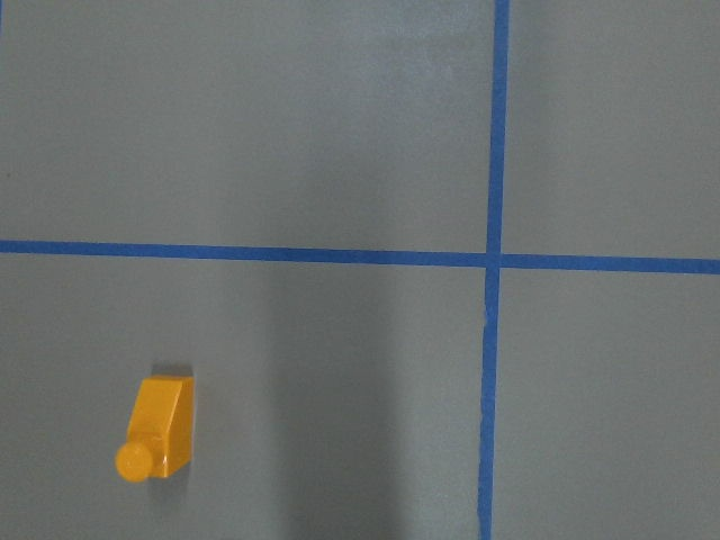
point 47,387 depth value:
40.6 cm.
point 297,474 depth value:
38.1 cm.
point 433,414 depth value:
36.9 cm.
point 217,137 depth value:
39.2 cm.
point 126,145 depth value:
40.1 cm.
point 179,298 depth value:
39.4 cm.
